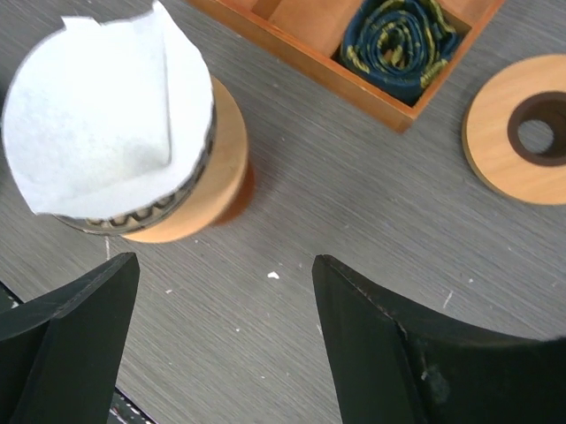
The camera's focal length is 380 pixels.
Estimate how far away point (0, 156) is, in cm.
43.8
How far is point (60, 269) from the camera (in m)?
0.413
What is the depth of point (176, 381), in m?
0.379
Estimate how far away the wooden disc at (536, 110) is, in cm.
30.5
